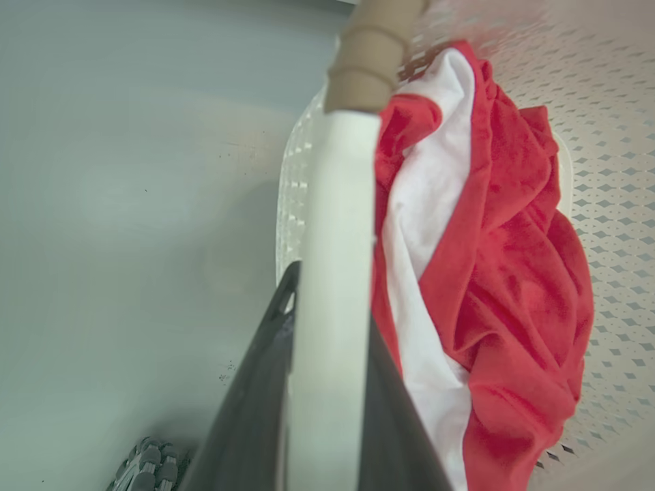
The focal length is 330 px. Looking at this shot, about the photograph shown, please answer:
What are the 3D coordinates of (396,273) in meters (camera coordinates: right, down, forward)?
(0.024, 0.010, 0.119)

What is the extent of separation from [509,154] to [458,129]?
3.7 centimetres

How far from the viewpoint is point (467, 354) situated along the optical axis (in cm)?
13.1

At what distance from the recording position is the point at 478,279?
0.453ft

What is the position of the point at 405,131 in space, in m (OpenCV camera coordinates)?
(0.029, -0.042, 0.125)

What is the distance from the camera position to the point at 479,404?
12.8 cm

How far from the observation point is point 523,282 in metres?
0.144

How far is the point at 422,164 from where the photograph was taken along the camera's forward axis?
0.424ft

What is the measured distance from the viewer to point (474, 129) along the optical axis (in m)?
0.140

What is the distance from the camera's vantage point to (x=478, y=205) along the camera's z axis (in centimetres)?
13.5

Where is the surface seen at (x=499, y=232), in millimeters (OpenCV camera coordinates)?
(77, -6, 151)

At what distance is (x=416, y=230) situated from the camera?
4.99 inches

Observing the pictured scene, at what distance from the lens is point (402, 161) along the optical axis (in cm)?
12.9
